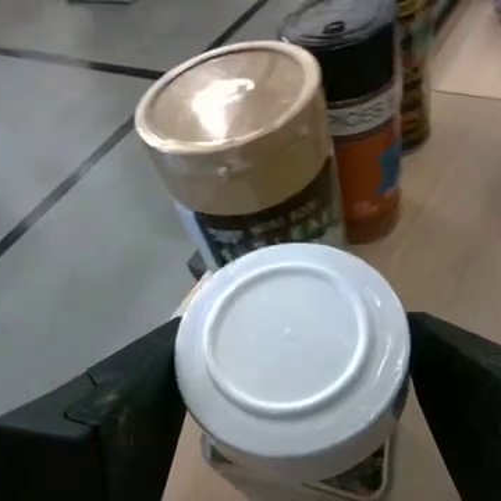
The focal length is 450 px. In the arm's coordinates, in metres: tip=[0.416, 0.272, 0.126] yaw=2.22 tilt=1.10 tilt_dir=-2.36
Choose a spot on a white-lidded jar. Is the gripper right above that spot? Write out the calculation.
White-lidded jar: pixel (292, 352)
Spot straight below the gripper: (302, 332)
Gap right in the image ≈ 0.002 m
Gap up in the image ≈ -0.016 m
Image right, in the arm's axes = (cos(yaw), sin(yaw)) = (cos(2.22), sin(2.22)) = (-0.605, 0.797)
Image up, in the arm's axes = (-sin(yaw), cos(yaw)) = (-0.797, -0.605)
Move = gap right * image right + gap up * image up = 0.002 * (-0.605, 0.797) + (-0.016) * (-0.797, -0.605) = (0.012, 0.011) m
Target = tip + move = (0.416, 0.272) + (0.012, 0.011) = (0.428, 0.283) m
Length of the move = sqrt(0.012^2 + 0.011^2) = 0.016 m
Lined up (within 0.02 m)? 0.016 < 0.02, so yes
